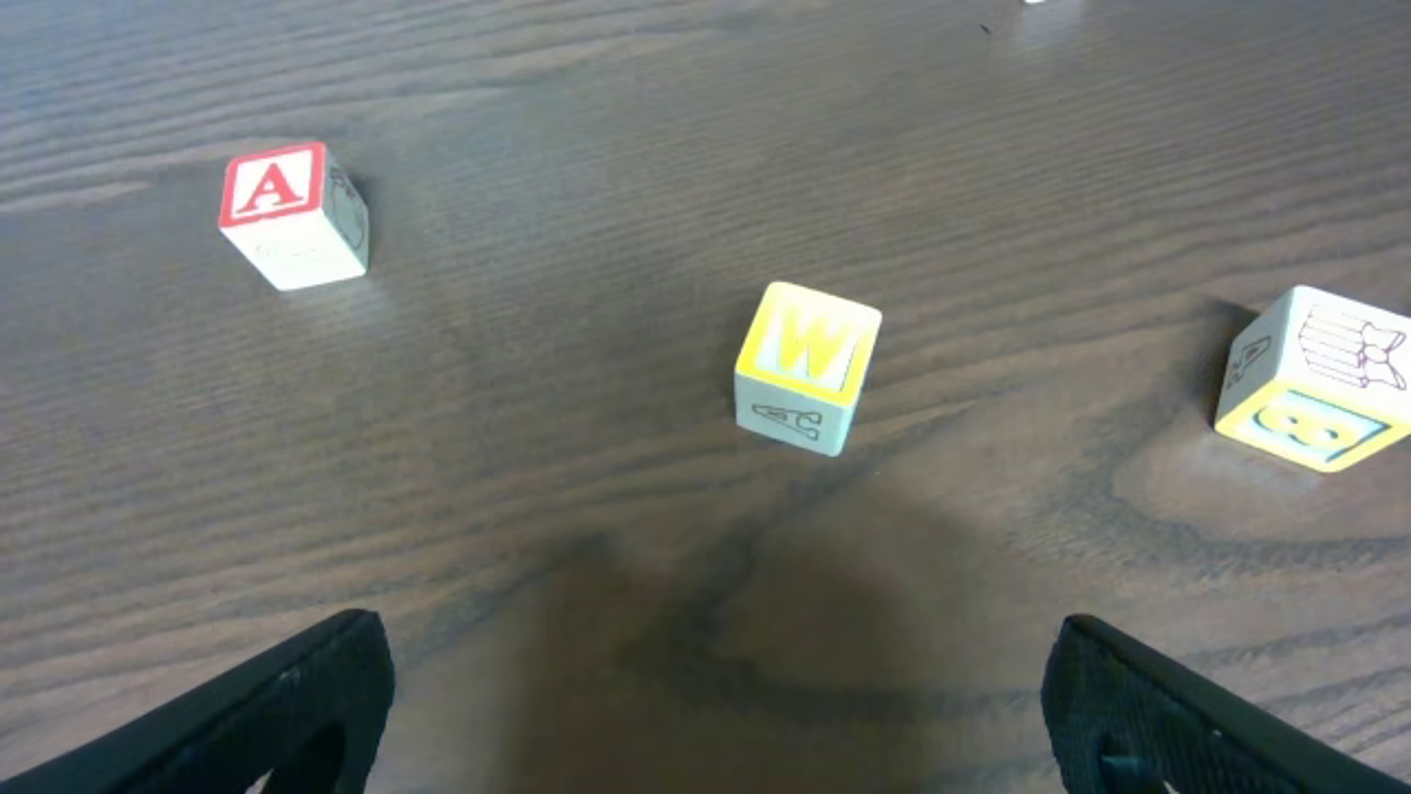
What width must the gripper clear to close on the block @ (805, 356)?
2.9 cm
